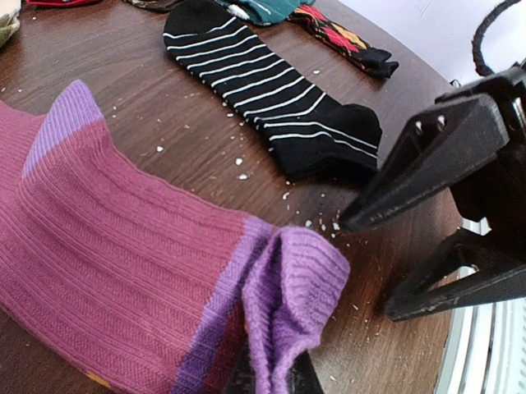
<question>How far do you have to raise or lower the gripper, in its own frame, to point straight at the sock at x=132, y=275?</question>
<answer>2.7 cm up.</answer>
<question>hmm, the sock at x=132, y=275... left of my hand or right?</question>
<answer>Left.</answer>
